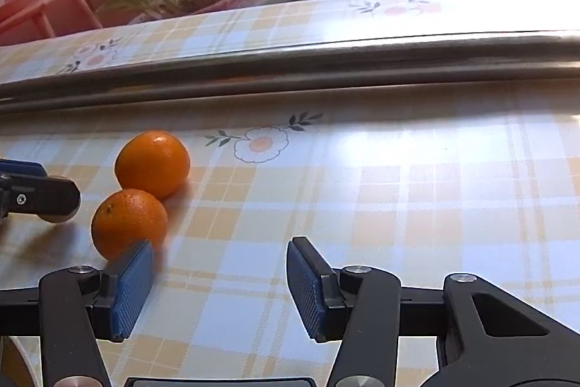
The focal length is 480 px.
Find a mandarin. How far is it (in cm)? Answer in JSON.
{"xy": [154, 162], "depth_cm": 24.4}
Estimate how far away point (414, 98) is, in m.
0.26
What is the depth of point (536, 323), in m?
0.07
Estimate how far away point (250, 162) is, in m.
0.26
